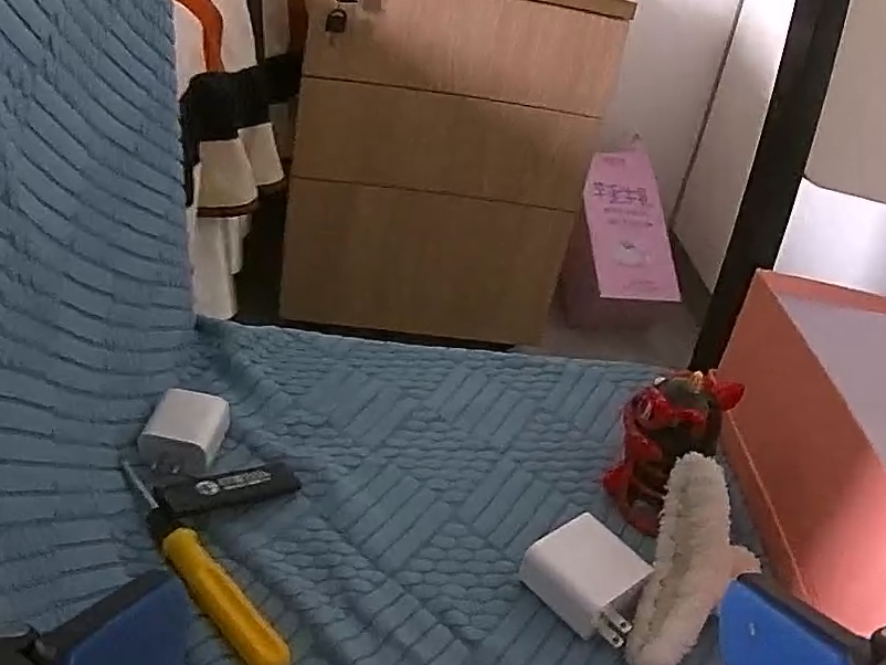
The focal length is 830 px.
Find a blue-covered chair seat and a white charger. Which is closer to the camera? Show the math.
Blue-covered chair seat: pixel (417, 467), depth ≈ 50.1 cm
White charger: pixel (587, 570), depth ≈ 41.8 cm
Comparison: 41.8 < 50.1
Closer: white charger
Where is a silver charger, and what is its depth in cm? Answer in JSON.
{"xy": [185, 431], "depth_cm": 45.4}
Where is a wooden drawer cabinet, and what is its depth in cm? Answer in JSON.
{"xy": [447, 126], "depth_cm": 106.8}
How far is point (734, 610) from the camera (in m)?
0.13
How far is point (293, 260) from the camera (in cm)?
117.5
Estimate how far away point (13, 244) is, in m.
0.29
